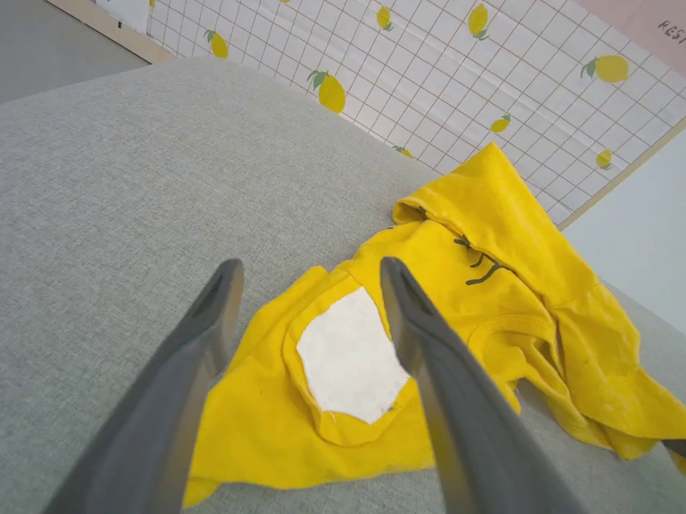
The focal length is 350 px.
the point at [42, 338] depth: 13 centimeters
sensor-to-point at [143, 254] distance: 18 centimeters
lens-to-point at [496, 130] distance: 84 centimeters
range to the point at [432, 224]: 26 centimeters
